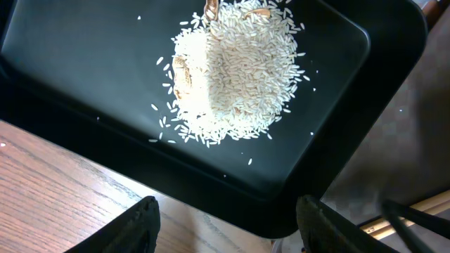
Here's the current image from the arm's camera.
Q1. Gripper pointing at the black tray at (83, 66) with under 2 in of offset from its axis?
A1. No

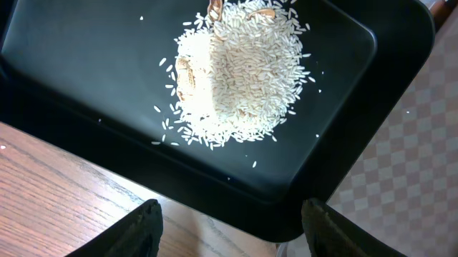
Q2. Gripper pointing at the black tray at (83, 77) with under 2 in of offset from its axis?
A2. No

